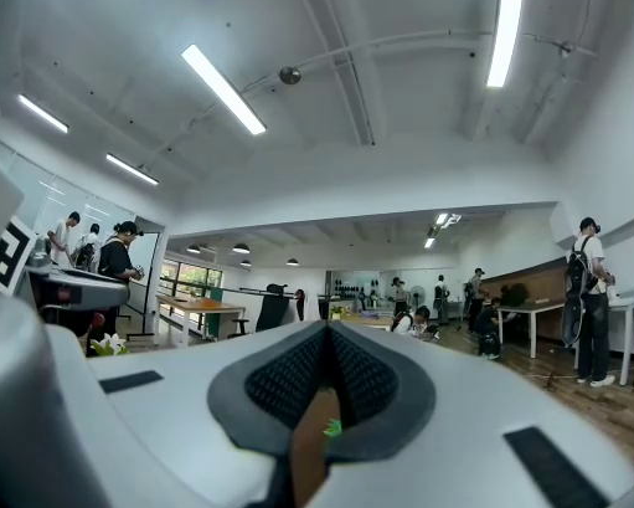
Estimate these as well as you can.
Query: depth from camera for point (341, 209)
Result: 2.62 meters
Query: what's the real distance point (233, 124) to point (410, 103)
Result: 2.83 meters
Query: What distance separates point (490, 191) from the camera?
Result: 1.78 meters
